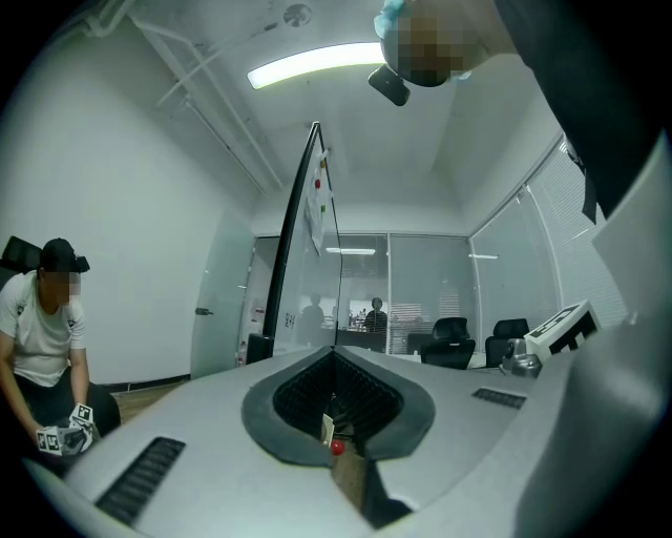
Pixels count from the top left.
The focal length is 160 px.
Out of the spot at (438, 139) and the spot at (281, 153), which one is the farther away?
spot at (281, 153)
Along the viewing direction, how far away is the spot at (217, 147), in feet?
5
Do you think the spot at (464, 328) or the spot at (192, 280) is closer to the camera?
spot at (464, 328)
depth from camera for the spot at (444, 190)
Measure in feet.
7
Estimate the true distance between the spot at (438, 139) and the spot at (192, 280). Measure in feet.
13
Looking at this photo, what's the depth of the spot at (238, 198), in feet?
7
